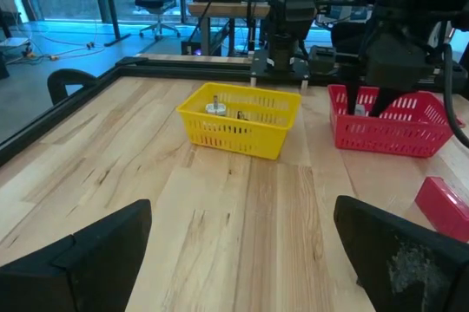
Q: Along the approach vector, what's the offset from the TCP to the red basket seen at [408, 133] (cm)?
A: 25.1 centimeters
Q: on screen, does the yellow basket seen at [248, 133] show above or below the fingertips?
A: above
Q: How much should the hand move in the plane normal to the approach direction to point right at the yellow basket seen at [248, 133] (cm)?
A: 2.5 centimeters to the right, 3.7 centimeters down
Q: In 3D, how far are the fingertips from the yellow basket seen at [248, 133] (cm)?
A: 25.8 centimeters
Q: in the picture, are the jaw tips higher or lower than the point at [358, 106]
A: lower
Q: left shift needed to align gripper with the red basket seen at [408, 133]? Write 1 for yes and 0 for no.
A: 0
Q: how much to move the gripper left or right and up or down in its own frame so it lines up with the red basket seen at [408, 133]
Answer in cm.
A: 22.9 centimeters to the right, 3.5 centimeters down
